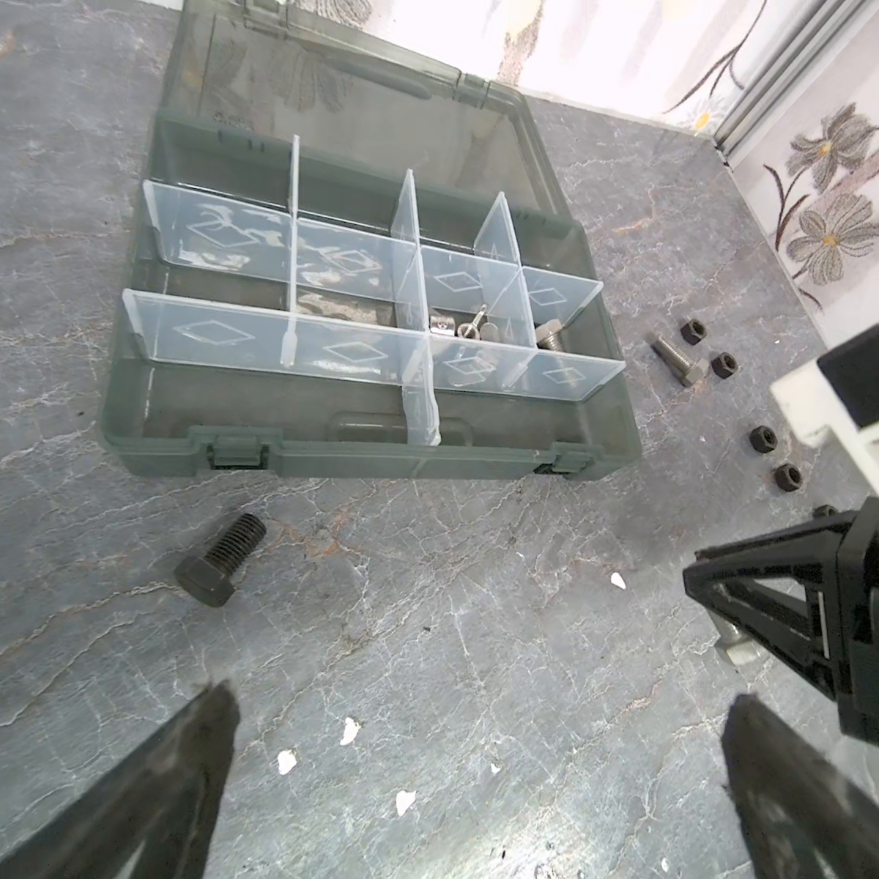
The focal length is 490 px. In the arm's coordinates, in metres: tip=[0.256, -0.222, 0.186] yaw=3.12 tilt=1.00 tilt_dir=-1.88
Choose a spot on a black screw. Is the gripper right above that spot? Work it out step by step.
Black screw: pixel (219, 559)
Going straight down, the gripper lands at: (323, 711)
Error right in the image ≈ -0.058 m
Error up in the image ≈ 0.061 m
Image right, in the arm's axes = (cos(yaw), sin(yaw)) = (cos(3.12), sin(3.12)) = (-1.000, 0.022)
Image up, in the arm's axes = (-sin(yaw), cos(yaw)) = (-0.022, -1.000)
Move = error right × image right + error up × image up = -0.058 × (-1.000, 0.022) + 0.061 × (-0.022, -1.000) = (0.057, -0.062) m
Target = tip + move = (0.256, -0.222) + (0.057, -0.062) = (0.313, -0.284) m
Length of the move = √(0.057² + (-0.062)²) = 0.084 m
Lined up (within 0.02 m)? 0.084 ≥ 0.02, so no
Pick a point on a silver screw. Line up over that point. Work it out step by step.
Silver screw: pixel (675, 361)
Going straight down, the gripper lands at: (323, 711)
Error right in the image ≈ 0.270 m
Error up in the image ≈ 0.260 m
Image right, in the arm's axes = (cos(yaw), sin(yaw)) = (cos(3.12), sin(3.12)) = (-1.000, 0.022)
Image up, in the arm's axes = (-sin(yaw), cos(yaw)) = (-0.022, -1.000)
Move = error right × image right + error up × image up = 0.270 × (-1.000, 0.022) + 0.260 × (-0.022, -1.000) = (-0.276, -0.254) m
Target = tip + move = (0.256, -0.222) + (-0.276, -0.254) = (-0.020, -0.476) m
Length of the move = √((-0.276)² + (-0.254)²) = 0.375 m
Already lined up (within 0.02 m)? 0.375 ≥ 0.02, so no
